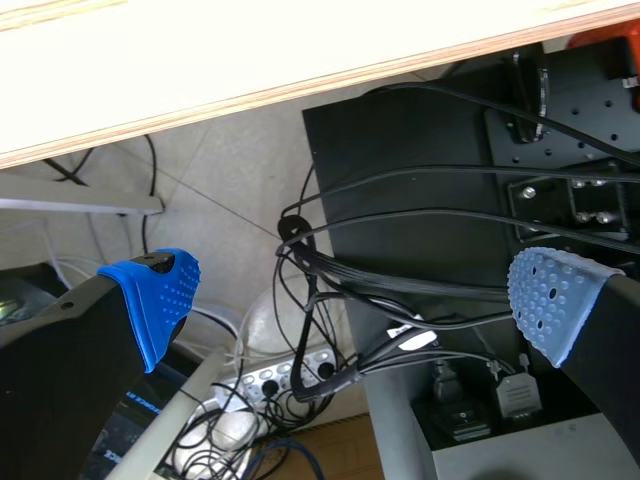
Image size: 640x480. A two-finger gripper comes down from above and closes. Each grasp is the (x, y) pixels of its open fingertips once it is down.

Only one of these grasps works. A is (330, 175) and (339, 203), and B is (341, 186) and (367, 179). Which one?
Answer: A

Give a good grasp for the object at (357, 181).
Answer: [[339, 166], [352, 205]]

